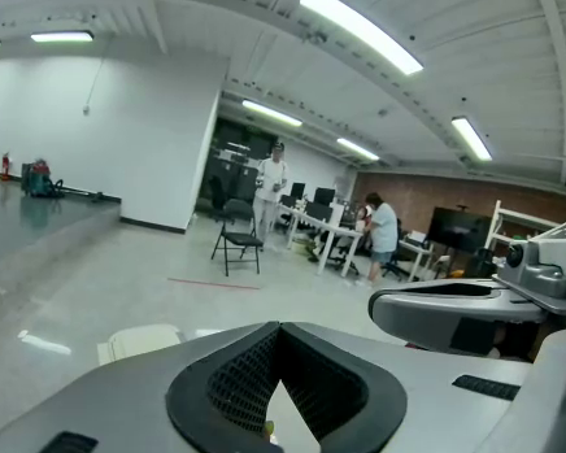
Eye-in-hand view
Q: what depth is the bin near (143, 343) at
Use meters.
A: approximately 0.52 meters
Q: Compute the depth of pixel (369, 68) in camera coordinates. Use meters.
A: approximately 1.86 meters
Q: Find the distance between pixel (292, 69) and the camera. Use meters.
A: approximately 2.47 meters
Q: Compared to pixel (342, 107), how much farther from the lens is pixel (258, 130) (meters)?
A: approximately 1.94 meters
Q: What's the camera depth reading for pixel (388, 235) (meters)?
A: approximately 2.58 meters
